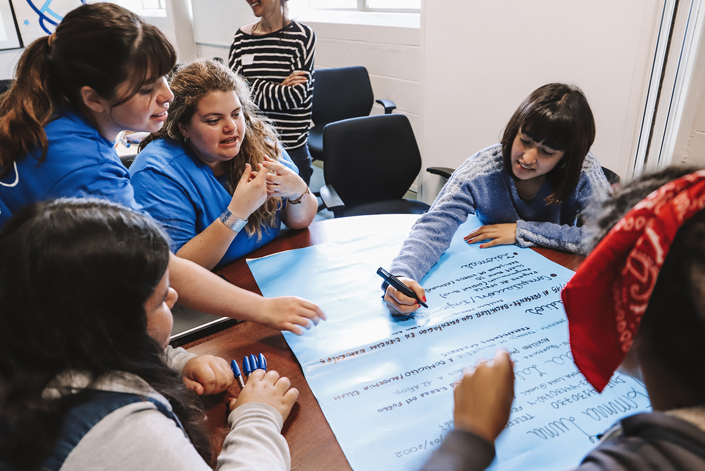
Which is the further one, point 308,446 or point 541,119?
point 541,119

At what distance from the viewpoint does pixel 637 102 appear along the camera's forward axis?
1629mm

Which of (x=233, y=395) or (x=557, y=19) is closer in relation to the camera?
(x=233, y=395)

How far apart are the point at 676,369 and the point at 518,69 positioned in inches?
69.5

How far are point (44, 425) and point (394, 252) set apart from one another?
897 mm

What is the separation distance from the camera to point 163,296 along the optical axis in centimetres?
61

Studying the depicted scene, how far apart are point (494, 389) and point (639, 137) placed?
148 centimetres

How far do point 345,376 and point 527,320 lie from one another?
1.29 ft

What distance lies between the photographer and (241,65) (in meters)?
2.25

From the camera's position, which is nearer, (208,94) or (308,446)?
(308,446)

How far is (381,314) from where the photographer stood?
0.99 m

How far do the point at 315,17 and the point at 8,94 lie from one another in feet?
10.5

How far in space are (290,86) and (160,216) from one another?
1205mm

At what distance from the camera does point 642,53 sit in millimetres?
1569

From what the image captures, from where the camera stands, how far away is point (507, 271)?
1149 millimetres

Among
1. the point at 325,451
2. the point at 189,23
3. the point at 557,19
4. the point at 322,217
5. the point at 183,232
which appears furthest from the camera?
the point at 189,23

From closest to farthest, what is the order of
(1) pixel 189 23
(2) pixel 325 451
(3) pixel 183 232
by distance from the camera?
(2) pixel 325 451, (3) pixel 183 232, (1) pixel 189 23

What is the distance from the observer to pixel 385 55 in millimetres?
3139

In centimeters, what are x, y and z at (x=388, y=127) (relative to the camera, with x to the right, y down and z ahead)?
(16, -48, 213)

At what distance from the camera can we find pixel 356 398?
2.54 ft

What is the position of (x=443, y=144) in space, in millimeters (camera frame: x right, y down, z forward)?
(462, -461, 2431)

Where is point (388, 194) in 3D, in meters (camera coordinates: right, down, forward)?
(0.17, -0.19, 2.23)

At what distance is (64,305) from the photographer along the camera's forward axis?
1.65 ft
